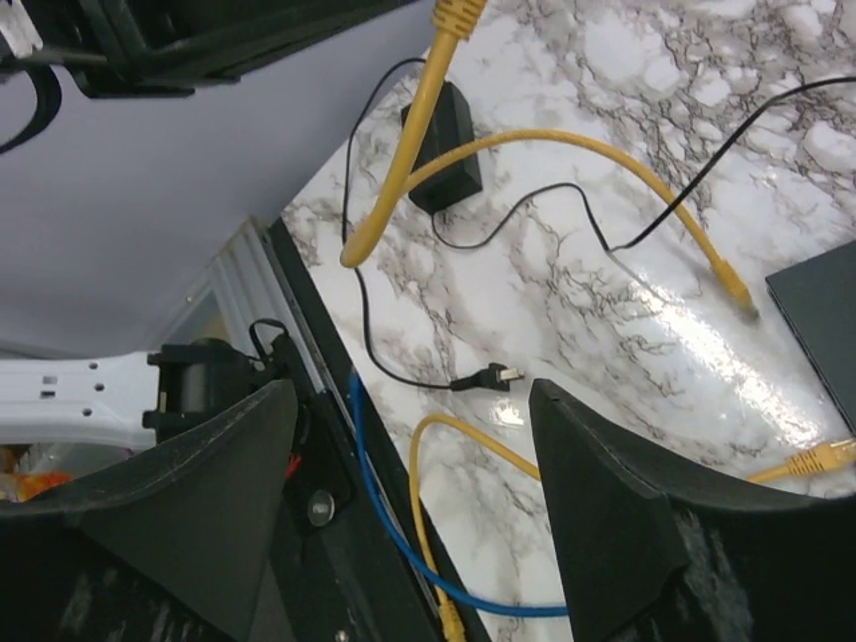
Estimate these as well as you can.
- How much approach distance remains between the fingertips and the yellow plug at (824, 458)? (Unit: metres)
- 0.036 metres.
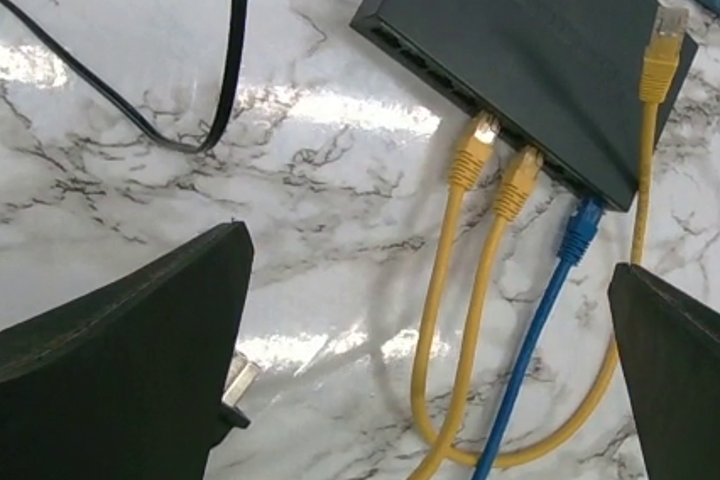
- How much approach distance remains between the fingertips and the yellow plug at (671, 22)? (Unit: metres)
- 0.128 metres.
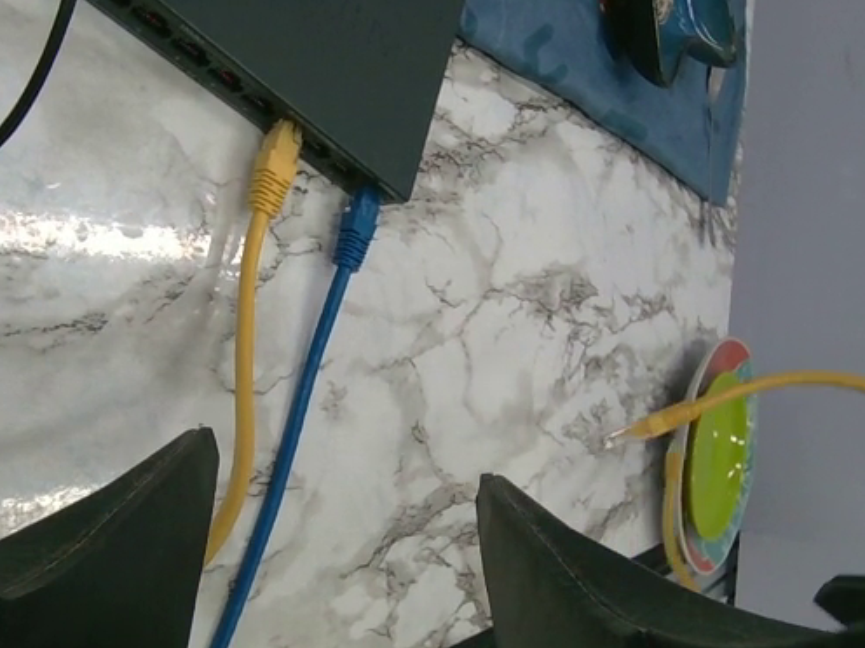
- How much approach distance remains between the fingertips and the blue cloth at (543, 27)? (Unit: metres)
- 0.310 metres.
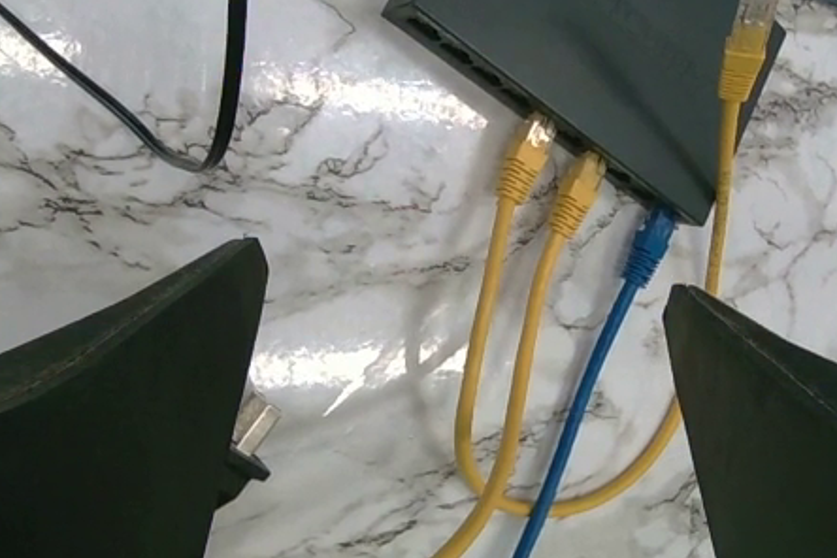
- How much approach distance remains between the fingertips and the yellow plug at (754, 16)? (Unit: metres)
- 0.120 metres.
